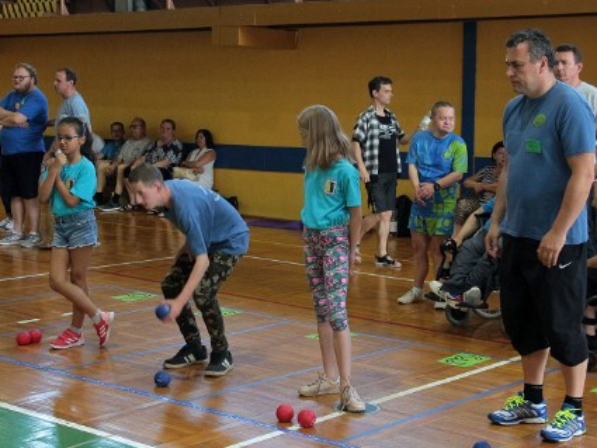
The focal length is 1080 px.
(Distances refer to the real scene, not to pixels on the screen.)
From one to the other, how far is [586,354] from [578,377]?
0.11 metres

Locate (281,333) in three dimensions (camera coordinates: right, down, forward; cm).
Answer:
(-11, 70, 690)

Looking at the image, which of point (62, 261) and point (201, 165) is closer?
point (62, 261)

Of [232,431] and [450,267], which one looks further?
[450,267]

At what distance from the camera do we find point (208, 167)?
14030mm

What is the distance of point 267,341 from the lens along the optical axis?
6.66 metres

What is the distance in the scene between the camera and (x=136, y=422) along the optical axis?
499 centimetres

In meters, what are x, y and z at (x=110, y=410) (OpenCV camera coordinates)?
(-0.90, 0.89, 5.18)

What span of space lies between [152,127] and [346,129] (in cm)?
344

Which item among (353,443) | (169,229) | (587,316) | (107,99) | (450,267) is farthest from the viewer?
(107,99)

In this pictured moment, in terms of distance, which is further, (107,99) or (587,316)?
(107,99)

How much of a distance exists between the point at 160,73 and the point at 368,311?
803 cm

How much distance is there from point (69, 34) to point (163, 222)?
420cm

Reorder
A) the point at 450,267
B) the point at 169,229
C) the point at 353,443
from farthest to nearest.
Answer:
the point at 169,229 → the point at 450,267 → the point at 353,443

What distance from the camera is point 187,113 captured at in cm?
1460

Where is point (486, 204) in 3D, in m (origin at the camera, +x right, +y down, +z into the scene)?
(1.30, -0.14, 7.46)

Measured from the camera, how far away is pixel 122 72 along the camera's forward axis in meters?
15.3

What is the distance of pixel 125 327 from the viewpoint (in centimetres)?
705

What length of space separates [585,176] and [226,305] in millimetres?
3973

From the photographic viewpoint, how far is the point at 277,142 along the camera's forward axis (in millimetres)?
13641

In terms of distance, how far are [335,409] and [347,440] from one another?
1.56ft

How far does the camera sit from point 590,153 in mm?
4331

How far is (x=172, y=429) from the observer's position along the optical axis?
4885 mm
